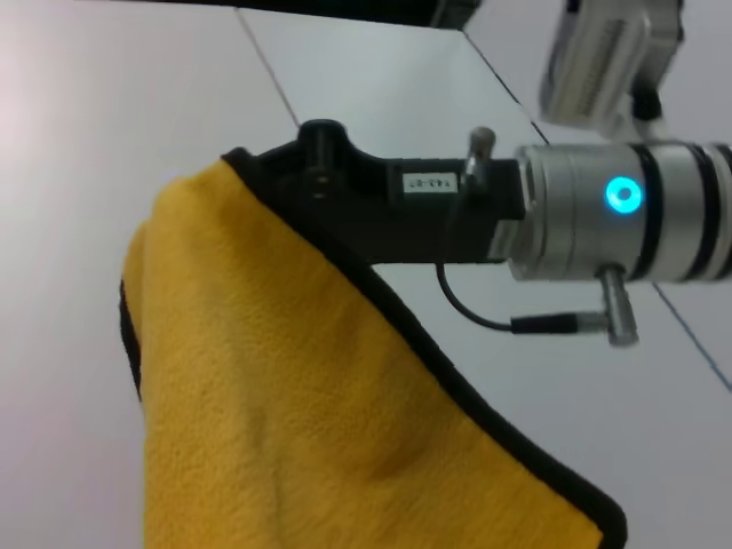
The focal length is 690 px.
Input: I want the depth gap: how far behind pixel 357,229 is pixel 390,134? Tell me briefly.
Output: Compared with pixel 357,229, pixel 390,134 is farther from the lens by 49 centimeters.
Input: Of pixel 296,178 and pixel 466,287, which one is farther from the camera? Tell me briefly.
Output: Between pixel 466,287 and pixel 296,178, the greater distance from the camera belongs to pixel 466,287.
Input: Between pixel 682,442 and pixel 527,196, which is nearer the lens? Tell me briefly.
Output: Comparing pixel 527,196 with pixel 682,442, the nearer to the camera is pixel 527,196.
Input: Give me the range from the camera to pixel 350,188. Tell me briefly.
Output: Relative to the camera, pixel 350,188 sits at a depth of 28 centimeters.
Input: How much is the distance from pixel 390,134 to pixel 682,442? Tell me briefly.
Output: From pixel 390,134 to pixel 682,442 it is 43 centimeters.
